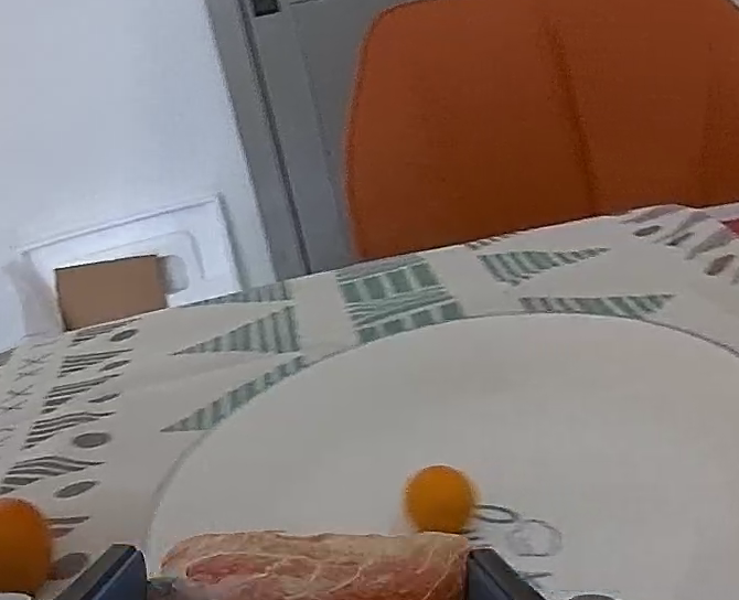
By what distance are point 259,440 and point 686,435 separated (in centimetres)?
15.0

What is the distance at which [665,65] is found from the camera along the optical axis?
74.9 centimetres

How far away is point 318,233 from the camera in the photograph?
1.748 m

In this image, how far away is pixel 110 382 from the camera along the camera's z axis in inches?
17.16

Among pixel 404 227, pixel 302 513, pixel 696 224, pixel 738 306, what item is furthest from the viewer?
pixel 404 227

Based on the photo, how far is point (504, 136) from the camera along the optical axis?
0.750 meters

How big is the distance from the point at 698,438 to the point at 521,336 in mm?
87

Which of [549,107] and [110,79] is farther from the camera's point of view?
[110,79]

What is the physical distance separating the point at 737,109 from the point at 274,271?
1.195m

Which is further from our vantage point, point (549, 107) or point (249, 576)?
point (549, 107)

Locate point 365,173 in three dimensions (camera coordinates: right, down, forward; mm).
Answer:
(-3, -108, 701)

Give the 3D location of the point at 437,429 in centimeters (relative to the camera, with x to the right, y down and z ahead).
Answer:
(2.6, 4.8, 30.5)

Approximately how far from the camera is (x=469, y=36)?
0.756 meters

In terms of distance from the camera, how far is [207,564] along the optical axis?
0.405 ft

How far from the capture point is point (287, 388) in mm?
313

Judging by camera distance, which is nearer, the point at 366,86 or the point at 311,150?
the point at 366,86

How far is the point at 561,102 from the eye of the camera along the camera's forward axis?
2.533 ft

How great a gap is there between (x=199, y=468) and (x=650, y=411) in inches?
6.19

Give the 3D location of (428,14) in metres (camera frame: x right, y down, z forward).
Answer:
(0.059, -0.274, 0.760)

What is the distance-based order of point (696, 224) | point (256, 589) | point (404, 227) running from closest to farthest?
1. point (256, 589)
2. point (696, 224)
3. point (404, 227)

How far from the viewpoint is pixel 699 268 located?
411mm

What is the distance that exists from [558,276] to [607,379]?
15.6 centimetres

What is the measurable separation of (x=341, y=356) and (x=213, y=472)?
7.6cm
